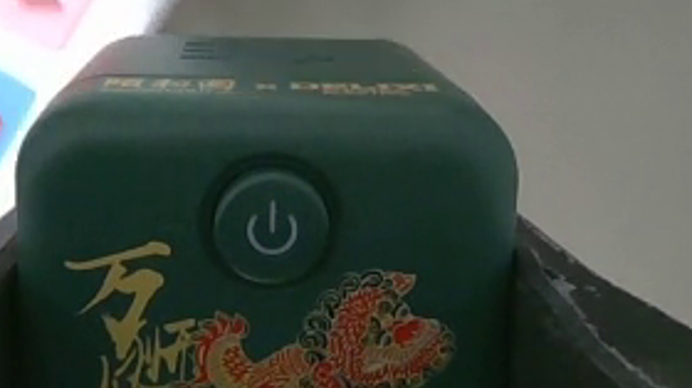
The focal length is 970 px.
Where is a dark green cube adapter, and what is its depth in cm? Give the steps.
Location: (270, 221)
Edge pixels: (23, 297), (505, 297)
Apparent size = 505 - 23 = 482 px
Real size ≈ 5.3 cm
Distance = focal length · real size / apparent size = 970 · 5.3 / 482 = 10.7 cm
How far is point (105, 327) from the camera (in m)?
0.104
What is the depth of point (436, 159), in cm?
10.4
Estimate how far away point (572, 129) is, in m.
0.227
